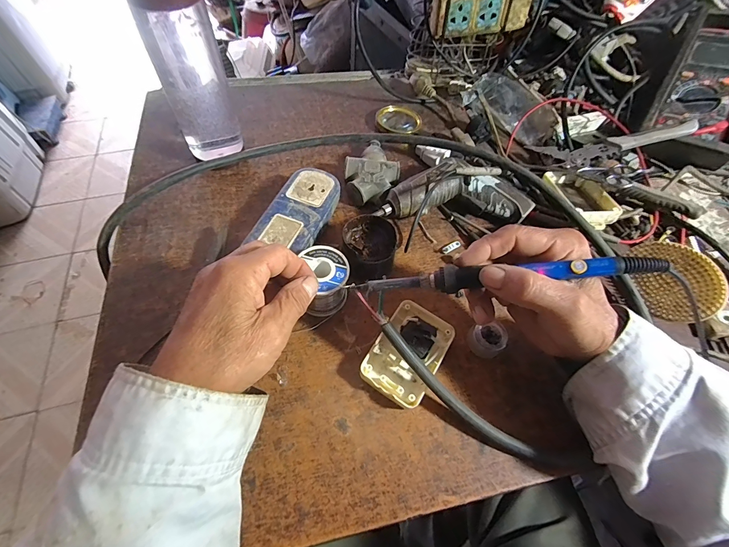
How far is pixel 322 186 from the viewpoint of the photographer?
1.249 feet

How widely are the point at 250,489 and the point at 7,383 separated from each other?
1237mm

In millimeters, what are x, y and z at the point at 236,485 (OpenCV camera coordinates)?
(-85, 141, 220)

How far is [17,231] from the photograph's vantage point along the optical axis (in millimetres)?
1284

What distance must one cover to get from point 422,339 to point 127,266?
1.008 ft

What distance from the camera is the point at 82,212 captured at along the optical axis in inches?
53.18

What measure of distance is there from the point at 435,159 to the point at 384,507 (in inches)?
15.48

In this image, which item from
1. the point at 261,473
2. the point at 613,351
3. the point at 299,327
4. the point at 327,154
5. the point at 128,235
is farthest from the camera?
the point at 327,154

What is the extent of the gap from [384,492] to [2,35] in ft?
7.59

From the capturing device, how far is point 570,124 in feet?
1.56

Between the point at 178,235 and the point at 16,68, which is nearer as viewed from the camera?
the point at 178,235

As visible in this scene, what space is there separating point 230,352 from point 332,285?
116 mm

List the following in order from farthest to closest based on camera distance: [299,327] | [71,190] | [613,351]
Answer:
[71,190] → [299,327] → [613,351]

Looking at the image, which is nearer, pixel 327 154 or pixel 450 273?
pixel 450 273

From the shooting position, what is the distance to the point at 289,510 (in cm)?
24.9

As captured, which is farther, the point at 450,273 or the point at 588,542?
the point at 588,542

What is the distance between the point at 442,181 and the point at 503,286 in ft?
0.63

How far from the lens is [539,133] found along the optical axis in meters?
0.50

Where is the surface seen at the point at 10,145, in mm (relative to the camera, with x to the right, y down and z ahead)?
(-1390, -502, 1295)

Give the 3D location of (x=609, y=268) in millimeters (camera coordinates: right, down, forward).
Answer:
(164, -3, 221)

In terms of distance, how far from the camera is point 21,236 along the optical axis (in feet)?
4.18

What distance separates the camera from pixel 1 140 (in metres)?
1.25

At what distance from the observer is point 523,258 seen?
250mm
